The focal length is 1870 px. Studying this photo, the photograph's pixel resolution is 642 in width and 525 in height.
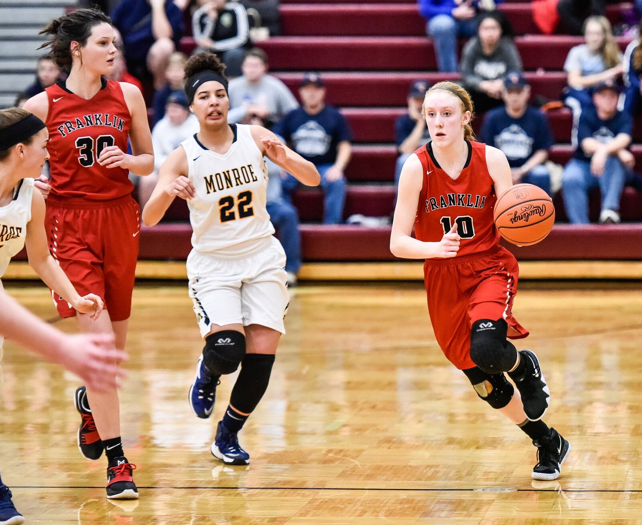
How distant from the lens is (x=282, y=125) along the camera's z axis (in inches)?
717

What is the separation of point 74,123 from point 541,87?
12.4 metres

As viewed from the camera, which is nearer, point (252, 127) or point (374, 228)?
point (252, 127)

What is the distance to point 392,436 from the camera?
340 inches

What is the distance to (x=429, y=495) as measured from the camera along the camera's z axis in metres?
7.07

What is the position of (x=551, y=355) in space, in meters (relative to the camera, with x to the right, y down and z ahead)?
(1.43, 0.58, 11.63)

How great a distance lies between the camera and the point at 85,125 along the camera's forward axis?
786 centimetres

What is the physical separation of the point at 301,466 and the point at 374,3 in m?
14.8

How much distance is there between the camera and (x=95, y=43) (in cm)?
780

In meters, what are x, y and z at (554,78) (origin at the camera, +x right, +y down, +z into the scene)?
(2.46, -1.93, 19.68)

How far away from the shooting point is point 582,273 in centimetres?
1691

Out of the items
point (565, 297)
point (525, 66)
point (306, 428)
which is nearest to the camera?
point (306, 428)

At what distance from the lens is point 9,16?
22267mm

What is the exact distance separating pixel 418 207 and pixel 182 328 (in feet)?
20.8

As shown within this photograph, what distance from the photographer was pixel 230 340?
776cm

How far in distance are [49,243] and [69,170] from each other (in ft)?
1.06

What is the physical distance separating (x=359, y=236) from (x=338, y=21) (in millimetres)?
4990

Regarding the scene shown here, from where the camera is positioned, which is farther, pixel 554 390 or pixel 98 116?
pixel 554 390

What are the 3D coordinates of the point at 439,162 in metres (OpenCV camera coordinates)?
(0.48, -0.41, 7.56)

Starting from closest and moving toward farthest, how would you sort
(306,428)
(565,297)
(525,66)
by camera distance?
(306,428) < (565,297) < (525,66)

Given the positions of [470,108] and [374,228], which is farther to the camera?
[374,228]

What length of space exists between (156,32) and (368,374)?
949 centimetres

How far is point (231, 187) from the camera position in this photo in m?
8.06
